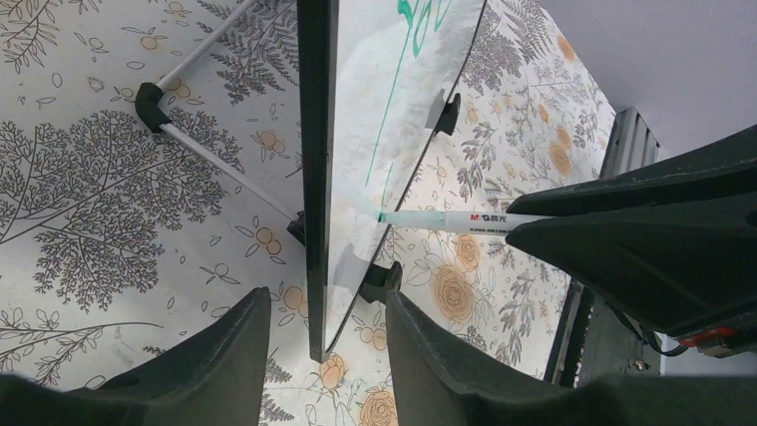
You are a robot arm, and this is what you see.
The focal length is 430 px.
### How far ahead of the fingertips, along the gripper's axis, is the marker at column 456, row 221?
Looking down the gripper's axis, the fingertips are behind the marker at column 456, row 221 by 0.048m.

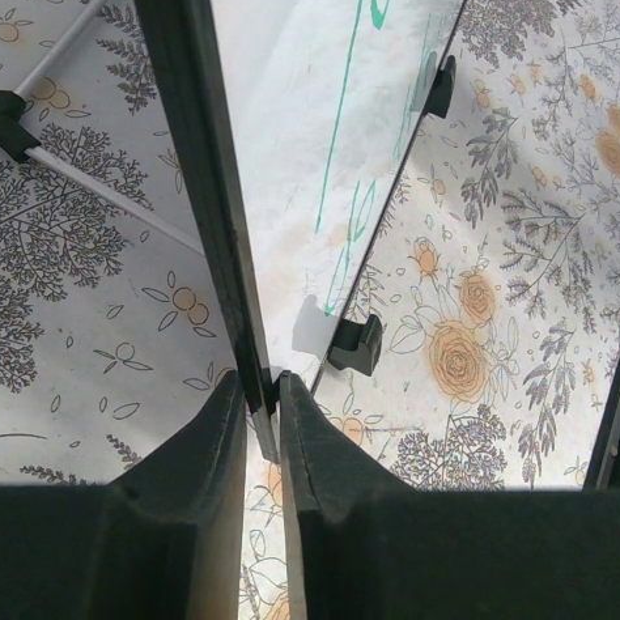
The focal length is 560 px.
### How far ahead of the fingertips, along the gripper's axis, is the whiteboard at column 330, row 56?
Looking down the gripper's axis, the fingertips are behind the whiteboard by 0.011m.

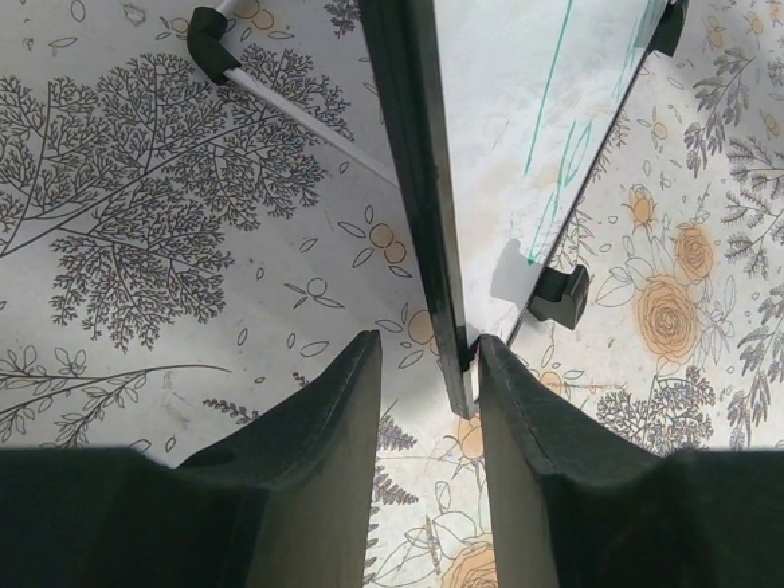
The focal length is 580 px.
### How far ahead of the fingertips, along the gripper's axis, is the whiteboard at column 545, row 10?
Looking down the gripper's axis, the fingertips are behind the whiteboard by 0.005m.

